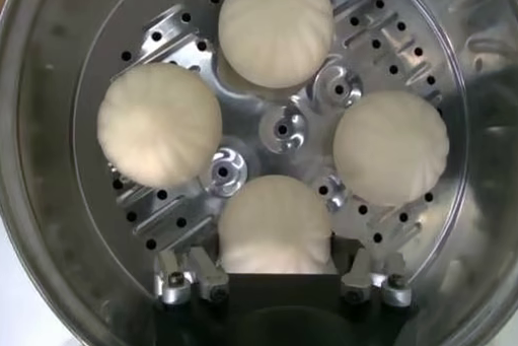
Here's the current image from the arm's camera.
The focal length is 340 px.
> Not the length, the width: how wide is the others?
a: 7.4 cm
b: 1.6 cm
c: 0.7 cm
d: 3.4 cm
a
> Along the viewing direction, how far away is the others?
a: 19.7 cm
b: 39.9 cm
a
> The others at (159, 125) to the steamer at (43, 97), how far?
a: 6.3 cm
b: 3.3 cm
a
